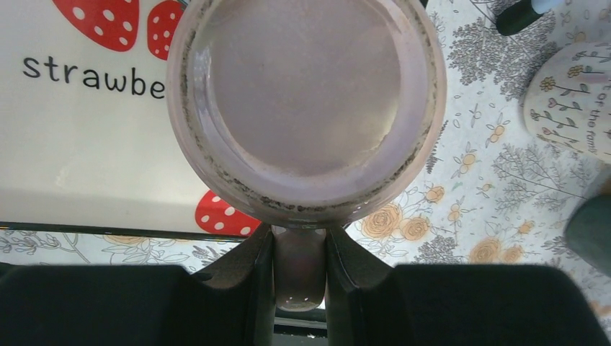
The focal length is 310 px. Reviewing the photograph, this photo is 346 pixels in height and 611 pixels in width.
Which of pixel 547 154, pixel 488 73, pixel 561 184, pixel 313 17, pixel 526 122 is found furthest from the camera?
pixel 561 184

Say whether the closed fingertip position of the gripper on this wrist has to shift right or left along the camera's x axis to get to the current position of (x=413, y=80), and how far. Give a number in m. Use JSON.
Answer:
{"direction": "right", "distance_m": 0.031}

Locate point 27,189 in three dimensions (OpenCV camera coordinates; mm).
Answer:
(-186, 9, 204)

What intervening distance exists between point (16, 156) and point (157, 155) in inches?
3.27

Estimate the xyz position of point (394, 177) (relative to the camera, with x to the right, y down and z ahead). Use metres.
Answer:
(0.024, 0.000, 0.085)

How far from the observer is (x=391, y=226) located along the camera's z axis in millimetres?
296

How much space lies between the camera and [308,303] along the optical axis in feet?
0.36

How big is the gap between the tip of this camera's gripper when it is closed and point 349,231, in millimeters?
146

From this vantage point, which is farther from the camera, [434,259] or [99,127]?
[434,259]

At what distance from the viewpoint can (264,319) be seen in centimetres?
9.1

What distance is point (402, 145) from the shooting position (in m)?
0.09

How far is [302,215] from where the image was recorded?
86mm

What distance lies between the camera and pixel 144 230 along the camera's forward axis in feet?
0.74

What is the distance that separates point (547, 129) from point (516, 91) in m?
0.04

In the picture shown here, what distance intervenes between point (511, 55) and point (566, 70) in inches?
1.57

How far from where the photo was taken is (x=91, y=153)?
205 millimetres

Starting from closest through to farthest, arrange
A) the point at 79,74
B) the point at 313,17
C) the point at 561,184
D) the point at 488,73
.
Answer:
the point at 313,17 → the point at 79,74 → the point at 488,73 → the point at 561,184

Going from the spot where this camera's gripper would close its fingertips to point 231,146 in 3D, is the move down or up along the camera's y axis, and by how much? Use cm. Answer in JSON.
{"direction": "up", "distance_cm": 2.7}

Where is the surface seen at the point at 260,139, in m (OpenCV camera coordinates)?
(-0.013, -0.010, 0.084)

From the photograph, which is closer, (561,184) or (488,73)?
(488,73)

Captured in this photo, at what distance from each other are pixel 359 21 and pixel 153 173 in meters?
0.19

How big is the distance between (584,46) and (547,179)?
0.14 m

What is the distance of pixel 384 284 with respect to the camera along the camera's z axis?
1.67 inches

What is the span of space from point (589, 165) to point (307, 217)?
385 millimetres

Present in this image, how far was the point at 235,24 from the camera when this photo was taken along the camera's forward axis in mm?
83

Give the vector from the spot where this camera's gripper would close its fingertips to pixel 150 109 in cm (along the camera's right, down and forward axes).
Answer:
(-10.1, -6.2, 5.4)

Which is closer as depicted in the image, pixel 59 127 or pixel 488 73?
pixel 59 127
